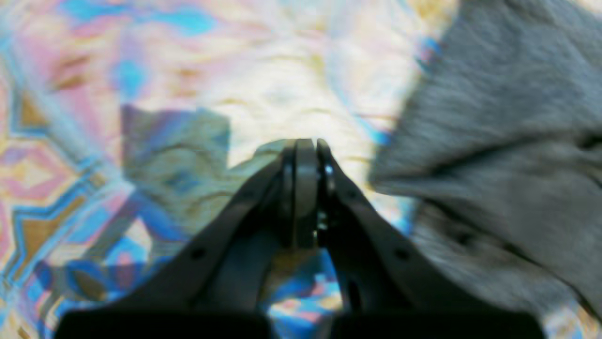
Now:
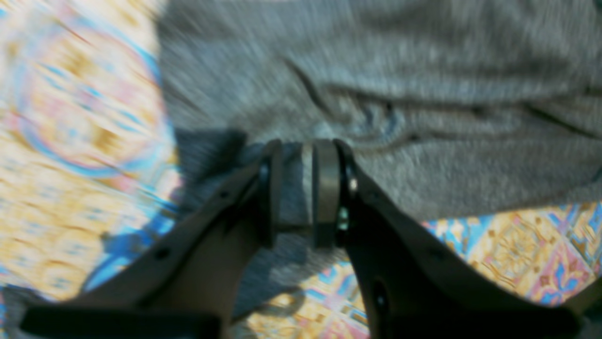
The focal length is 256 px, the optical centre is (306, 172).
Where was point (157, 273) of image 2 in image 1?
on the gripper
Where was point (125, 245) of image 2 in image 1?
hidden
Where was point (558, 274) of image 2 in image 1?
out of view
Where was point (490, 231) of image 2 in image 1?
out of view
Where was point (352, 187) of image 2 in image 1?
on the gripper
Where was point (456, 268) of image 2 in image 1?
on the gripper
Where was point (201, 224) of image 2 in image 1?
on the gripper
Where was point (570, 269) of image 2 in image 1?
out of view
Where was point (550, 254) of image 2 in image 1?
out of view
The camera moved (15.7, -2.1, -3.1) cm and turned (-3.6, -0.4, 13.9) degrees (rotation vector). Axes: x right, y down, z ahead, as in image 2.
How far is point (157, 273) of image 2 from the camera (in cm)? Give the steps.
In image 1: it moves with the camera, so can't triangulate
Depth by eye ≈ 5.7 cm
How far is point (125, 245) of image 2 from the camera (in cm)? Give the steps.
In image 1: hidden, so can't triangulate
Depth by eye ≈ 16.9 cm
